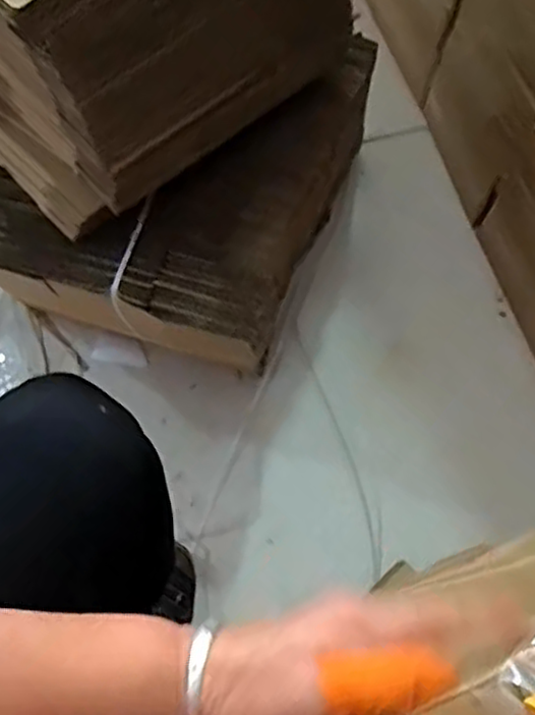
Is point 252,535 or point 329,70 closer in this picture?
point 329,70

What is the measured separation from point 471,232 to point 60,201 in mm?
561

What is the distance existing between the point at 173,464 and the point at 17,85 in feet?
1.407

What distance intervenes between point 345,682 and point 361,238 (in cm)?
72.3

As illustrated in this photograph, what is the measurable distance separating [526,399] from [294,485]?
0.301 meters

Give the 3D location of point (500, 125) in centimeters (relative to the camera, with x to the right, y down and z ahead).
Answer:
(27.1, -27.3, 86.5)

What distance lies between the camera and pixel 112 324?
2.785 ft

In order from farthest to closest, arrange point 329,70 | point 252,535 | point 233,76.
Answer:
1. point 252,535
2. point 329,70
3. point 233,76

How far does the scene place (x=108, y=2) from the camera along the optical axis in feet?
1.572

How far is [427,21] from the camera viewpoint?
0.981m

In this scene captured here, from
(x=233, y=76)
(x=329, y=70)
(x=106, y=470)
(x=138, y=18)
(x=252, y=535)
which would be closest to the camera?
(x=106, y=470)

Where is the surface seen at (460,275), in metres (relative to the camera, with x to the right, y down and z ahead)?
(0.239, -0.105, 0.936)

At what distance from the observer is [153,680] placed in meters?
0.302

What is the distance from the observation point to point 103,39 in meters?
0.496

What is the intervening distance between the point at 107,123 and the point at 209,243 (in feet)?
0.551

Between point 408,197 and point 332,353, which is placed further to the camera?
point 408,197

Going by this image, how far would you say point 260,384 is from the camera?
2.750 ft

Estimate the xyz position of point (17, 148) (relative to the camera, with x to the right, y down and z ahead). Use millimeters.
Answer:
(-233, -195, 644)

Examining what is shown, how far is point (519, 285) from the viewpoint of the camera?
0.917 metres

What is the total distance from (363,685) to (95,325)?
2.073 feet

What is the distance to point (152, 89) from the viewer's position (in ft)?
1.833

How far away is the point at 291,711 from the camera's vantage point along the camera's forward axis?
288 millimetres

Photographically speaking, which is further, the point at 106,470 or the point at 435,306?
the point at 435,306
